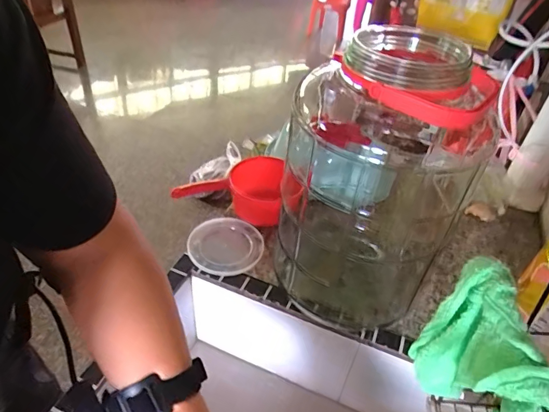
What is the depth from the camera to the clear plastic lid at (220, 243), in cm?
73.3
